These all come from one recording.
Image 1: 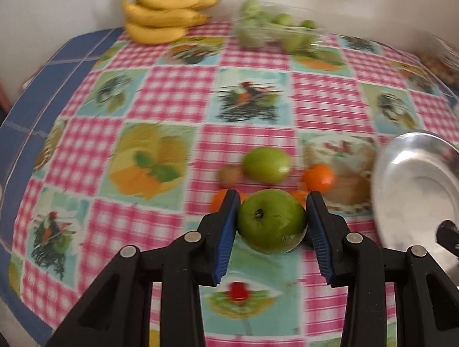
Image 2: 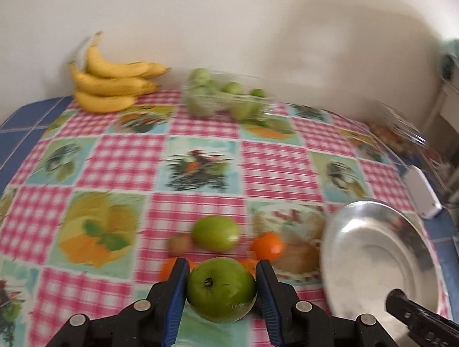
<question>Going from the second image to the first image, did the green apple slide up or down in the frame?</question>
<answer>Up</answer>
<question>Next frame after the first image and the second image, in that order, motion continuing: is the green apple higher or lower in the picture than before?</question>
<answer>Lower</answer>
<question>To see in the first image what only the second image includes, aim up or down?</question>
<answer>Up</answer>
